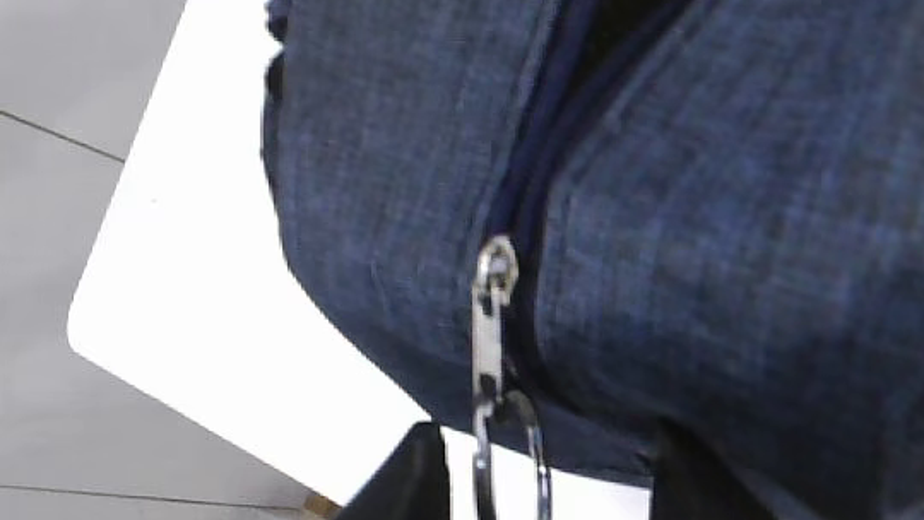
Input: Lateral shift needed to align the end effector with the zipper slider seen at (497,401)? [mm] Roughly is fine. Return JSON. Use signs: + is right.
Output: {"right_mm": -7}
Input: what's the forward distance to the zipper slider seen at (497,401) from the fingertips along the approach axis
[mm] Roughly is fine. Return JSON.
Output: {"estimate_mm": 5}
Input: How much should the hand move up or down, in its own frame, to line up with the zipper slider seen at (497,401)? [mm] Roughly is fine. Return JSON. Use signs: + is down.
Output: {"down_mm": -10}
